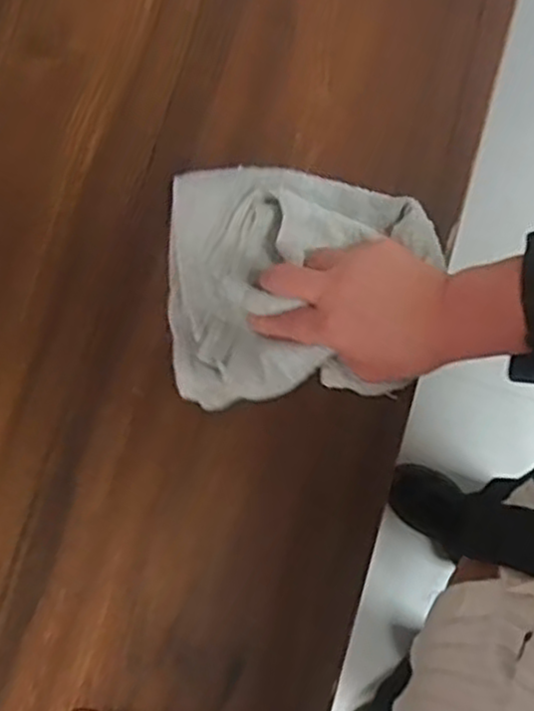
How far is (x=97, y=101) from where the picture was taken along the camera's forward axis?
22.50 inches

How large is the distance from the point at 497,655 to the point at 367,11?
464mm

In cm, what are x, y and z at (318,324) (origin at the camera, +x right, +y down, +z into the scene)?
(3.2, -1.9, 46.4)

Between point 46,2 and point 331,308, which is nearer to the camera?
point 331,308

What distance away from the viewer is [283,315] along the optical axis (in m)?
0.49

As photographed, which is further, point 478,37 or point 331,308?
point 478,37

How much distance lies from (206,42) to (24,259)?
0.21 m

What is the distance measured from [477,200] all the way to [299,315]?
39.23 inches

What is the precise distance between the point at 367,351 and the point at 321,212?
4.28 inches

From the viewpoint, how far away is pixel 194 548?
0.51 m

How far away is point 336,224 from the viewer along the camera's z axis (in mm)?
508

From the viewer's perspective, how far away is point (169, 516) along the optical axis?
510mm

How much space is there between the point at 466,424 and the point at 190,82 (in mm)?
779

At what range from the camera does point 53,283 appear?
1.782 ft

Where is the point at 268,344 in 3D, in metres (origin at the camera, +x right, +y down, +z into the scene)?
(0.002, -0.007, 0.497)

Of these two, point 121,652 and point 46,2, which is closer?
point 121,652

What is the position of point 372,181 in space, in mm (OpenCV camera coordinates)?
(75, -122, 536)

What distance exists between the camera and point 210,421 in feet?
1.75

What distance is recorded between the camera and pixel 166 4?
59.2 centimetres

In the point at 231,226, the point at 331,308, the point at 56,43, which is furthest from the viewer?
the point at 56,43

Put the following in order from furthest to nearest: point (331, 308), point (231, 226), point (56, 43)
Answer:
point (56, 43)
point (231, 226)
point (331, 308)

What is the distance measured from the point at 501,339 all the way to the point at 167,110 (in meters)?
0.30

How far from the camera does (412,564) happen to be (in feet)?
3.82
